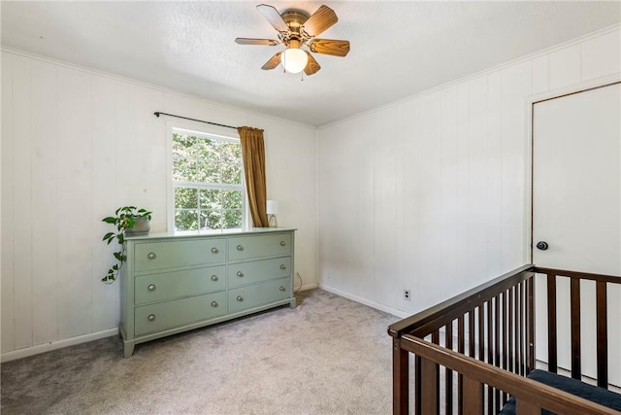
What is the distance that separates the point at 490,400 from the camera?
1091mm

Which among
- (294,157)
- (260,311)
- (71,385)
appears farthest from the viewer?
(294,157)

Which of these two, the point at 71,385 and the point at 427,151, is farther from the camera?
the point at 427,151

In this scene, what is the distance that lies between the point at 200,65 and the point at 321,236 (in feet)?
8.64

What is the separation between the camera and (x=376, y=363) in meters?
2.13

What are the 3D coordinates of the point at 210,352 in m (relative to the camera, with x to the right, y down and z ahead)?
(-0.83, 1.19, 2.27)

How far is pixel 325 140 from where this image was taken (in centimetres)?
402

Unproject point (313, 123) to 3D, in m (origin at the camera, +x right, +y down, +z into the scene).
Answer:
(0.05, -1.21, 3.99)

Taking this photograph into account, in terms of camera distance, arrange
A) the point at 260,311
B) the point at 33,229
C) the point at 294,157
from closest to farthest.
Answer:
the point at 33,229 < the point at 260,311 < the point at 294,157

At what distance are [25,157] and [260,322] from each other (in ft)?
8.04

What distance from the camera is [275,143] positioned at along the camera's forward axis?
3.72 metres

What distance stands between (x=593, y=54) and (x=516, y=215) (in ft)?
3.93

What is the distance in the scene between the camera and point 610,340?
6.02 ft

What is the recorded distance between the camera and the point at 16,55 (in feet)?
7.11

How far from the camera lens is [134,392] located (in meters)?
1.79

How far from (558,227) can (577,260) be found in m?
0.25

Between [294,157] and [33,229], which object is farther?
[294,157]

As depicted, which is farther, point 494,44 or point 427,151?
point 427,151

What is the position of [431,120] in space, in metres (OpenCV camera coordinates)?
(1.22, -0.88, 2.79)

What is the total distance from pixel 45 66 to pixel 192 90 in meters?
1.14

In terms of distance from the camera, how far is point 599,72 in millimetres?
1884

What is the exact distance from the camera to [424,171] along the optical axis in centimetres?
285

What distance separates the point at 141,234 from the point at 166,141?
1.03m
